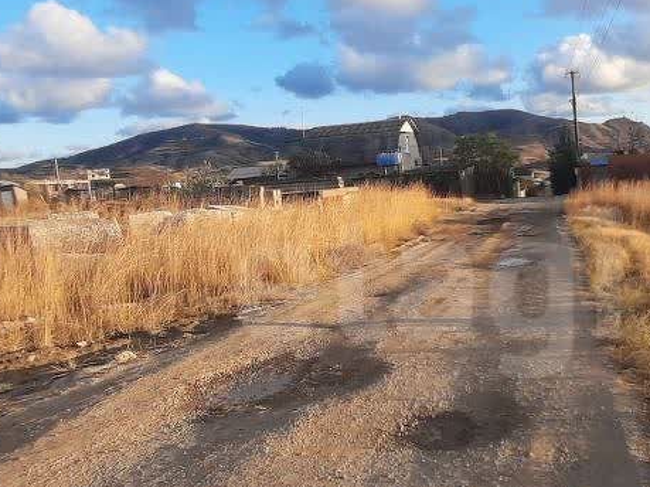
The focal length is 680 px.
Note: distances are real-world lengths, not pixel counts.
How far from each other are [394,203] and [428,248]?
4.88 m

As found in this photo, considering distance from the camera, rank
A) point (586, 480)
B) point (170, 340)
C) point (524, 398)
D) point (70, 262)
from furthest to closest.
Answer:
point (70, 262)
point (170, 340)
point (524, 398)
point (586, 480)

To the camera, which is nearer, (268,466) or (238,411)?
(268,466)

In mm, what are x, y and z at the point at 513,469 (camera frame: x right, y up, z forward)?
(1032, -1241, 3563)

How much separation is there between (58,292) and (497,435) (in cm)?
560

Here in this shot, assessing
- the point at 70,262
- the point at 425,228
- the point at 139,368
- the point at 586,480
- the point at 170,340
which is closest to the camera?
the point at 586,480

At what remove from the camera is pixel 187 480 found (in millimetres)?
3856

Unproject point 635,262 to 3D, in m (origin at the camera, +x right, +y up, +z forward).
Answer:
(4.88, -0.29, 10.14)

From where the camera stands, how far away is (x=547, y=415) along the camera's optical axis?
4.32 meters

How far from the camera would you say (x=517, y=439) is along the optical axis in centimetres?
397

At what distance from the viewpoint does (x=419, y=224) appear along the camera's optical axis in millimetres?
21323

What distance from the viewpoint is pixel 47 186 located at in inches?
1284

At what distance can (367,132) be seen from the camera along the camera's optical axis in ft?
215

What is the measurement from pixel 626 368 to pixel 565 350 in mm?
762

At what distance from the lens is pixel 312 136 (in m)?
69.5

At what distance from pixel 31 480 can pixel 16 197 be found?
3580cm

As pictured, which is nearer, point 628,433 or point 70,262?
point 628,433

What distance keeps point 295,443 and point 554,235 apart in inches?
555

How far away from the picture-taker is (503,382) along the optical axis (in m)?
5.10

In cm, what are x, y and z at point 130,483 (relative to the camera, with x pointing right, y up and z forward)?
(-105, -133, 390)

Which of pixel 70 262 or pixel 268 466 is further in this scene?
pixel 70 262

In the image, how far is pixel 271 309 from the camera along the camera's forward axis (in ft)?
28.8

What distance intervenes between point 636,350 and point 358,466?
9.42 ft
